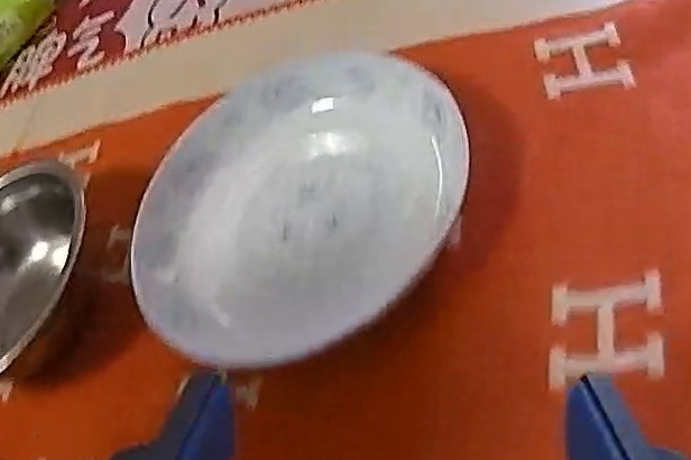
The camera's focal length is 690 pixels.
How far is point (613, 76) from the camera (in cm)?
32.9
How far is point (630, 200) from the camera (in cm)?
28.7
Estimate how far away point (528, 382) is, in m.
0.26
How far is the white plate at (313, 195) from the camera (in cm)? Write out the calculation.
Physical span ≈ 17.8 cm
Opposite edges: (147, 322), (450, 95)
Span in the image = √((450 − 147)² + (322 − 95)²) = 379 px
Distance from the camera = focal length × physical span / span in the image = 690 × 17.8 / 379 = 32.4 cm
